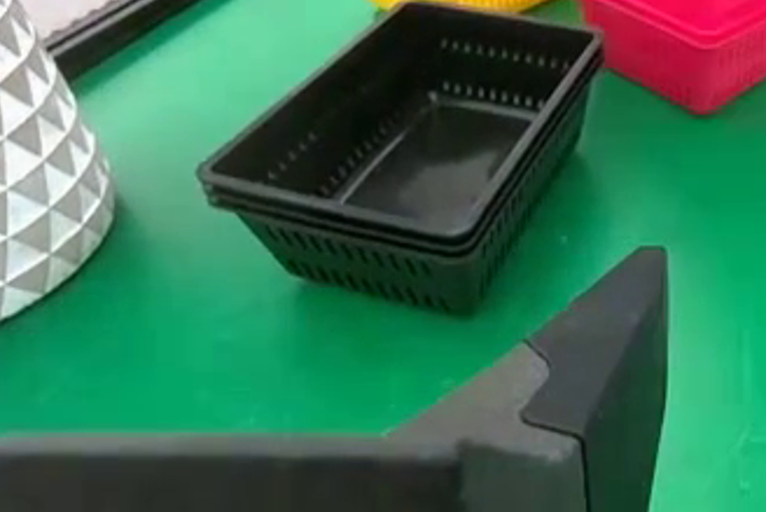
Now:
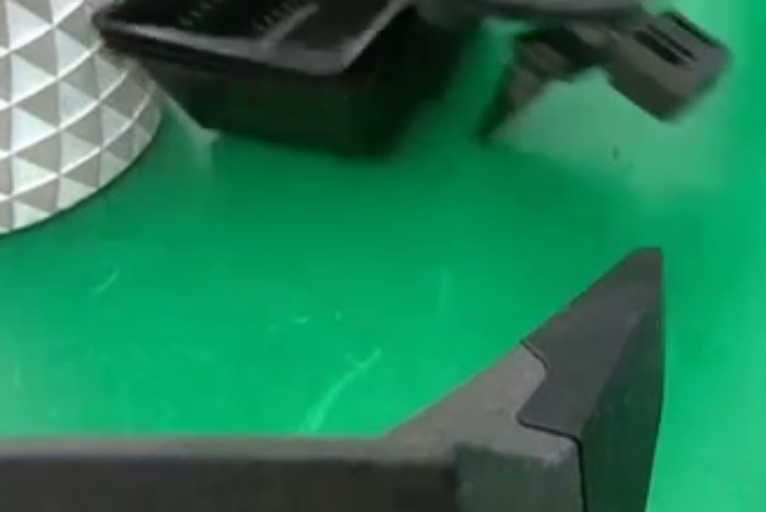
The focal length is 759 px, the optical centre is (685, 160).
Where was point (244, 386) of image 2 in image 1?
hidden
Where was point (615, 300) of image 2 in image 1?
on the gripper
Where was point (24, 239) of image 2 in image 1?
out of view
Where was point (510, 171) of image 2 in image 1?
hidden
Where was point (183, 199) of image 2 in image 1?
[134, 302]
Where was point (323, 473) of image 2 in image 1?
on the gripper
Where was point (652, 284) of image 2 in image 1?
on the gripper
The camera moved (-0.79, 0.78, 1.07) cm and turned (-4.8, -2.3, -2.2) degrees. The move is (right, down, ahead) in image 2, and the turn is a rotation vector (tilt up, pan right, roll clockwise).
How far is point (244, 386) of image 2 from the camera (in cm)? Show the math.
Match in image 1: hidden, so can't triangulate
Depth by eye ≈ 25.2 cm
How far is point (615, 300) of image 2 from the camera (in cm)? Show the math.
Match in image 1: it moves with the camera, so can't triangulate
Depth by eye ≈ 8.7 cm
